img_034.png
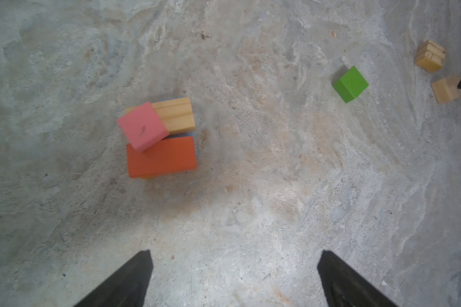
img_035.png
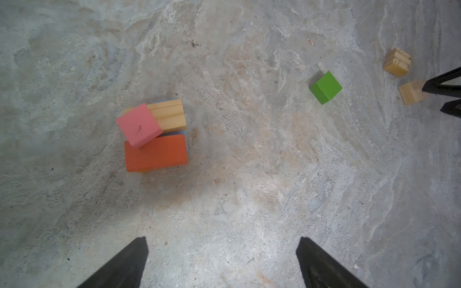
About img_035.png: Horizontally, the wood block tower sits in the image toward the left.
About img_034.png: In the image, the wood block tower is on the left.
